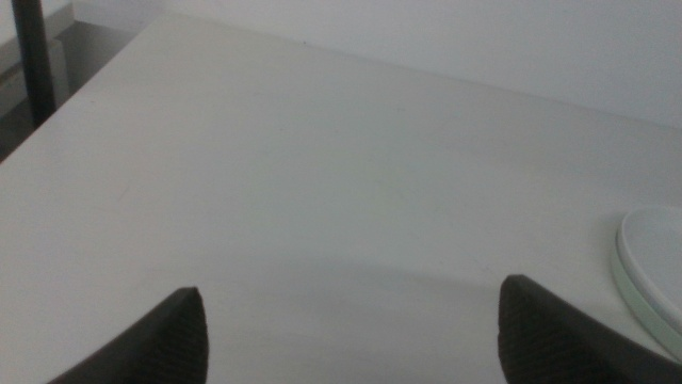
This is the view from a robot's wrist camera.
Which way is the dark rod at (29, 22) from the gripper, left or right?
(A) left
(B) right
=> A
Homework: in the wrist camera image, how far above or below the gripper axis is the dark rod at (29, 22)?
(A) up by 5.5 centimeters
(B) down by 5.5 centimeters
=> A
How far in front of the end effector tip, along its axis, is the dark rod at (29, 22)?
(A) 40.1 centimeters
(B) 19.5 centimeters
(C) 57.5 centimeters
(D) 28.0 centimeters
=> D
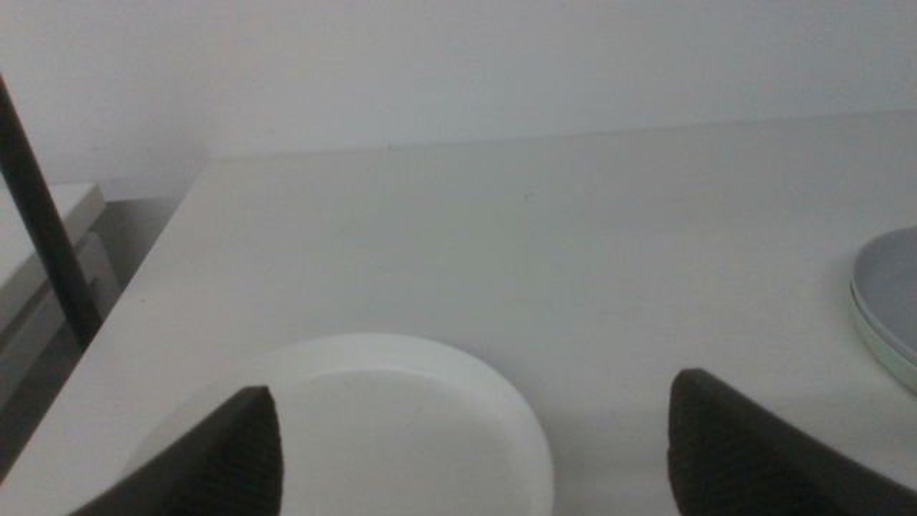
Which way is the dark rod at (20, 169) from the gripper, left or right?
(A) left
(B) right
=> A
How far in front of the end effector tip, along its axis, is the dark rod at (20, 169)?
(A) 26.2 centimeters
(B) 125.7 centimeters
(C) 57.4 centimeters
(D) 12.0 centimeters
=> A
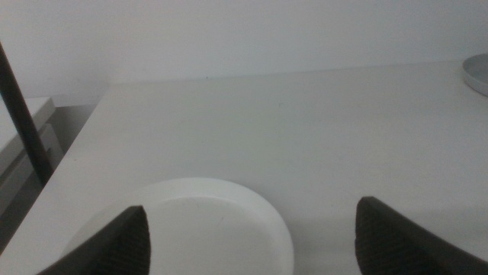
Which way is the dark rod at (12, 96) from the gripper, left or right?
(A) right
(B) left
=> B
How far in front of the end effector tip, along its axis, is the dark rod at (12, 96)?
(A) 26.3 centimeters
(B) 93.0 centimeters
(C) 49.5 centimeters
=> A
